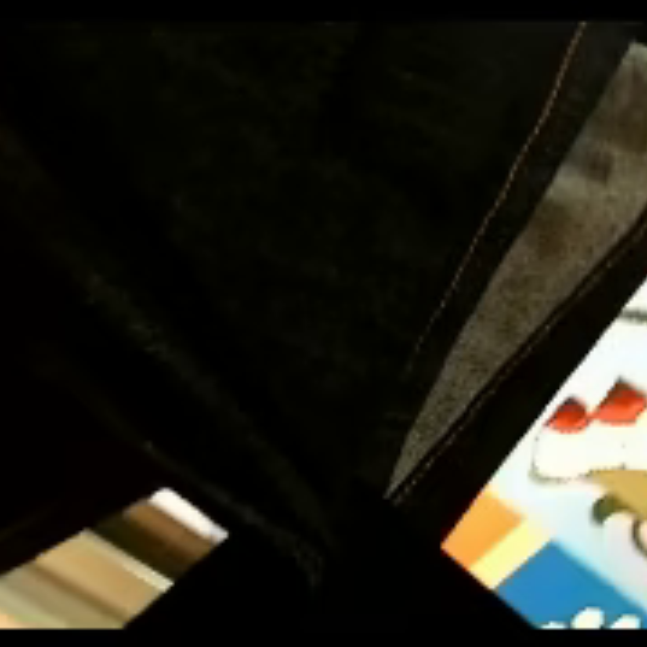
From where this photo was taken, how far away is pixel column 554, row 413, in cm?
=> 36.9 cm.
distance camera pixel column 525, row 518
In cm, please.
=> 39.4 cm.
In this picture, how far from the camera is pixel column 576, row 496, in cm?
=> 39.1 cm.
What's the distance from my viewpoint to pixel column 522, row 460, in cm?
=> 38.0 cm.
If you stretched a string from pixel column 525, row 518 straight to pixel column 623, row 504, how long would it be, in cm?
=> 4.6 cm.
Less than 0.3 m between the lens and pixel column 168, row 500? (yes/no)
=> No.
